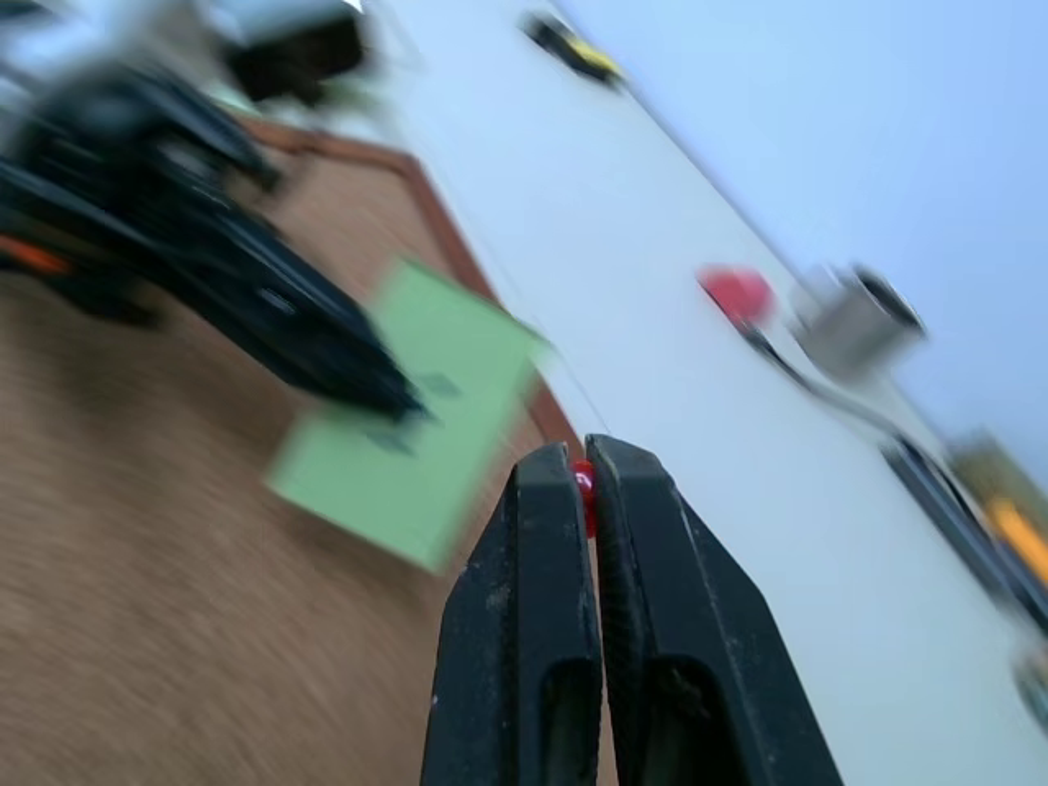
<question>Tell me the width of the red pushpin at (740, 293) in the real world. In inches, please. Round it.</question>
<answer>2 in.</answer>
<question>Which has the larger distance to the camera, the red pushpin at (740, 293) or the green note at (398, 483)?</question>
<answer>The red pushpin.</answer>
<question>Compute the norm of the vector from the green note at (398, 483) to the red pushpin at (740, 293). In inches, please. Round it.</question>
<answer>17 in.</answer>
